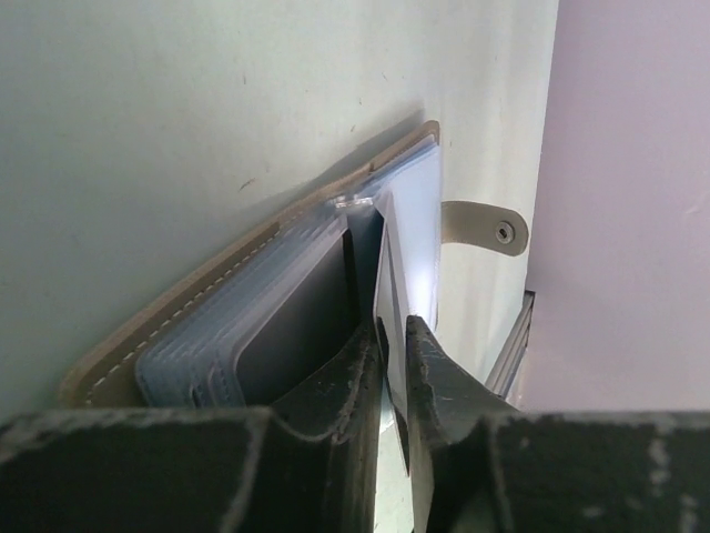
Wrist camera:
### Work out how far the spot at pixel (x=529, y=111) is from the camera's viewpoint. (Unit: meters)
0.390

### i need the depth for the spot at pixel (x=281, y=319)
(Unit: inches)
4.0

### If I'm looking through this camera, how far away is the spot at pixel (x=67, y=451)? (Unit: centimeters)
3.4

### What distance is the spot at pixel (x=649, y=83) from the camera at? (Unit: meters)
0.477

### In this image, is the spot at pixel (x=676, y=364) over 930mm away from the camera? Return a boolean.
false

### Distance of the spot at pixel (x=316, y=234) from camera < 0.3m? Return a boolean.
true

